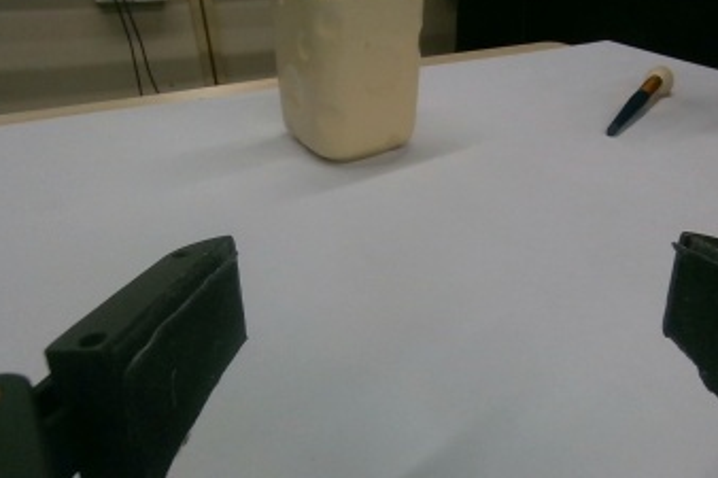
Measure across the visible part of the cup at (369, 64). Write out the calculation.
Real size: about 9.7 cm
Edges: (277, 64), (419, 64)
Size in the image = 419 - 277 = 142 px
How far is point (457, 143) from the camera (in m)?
0.362
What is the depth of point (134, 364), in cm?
6.1
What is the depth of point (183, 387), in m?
0.072
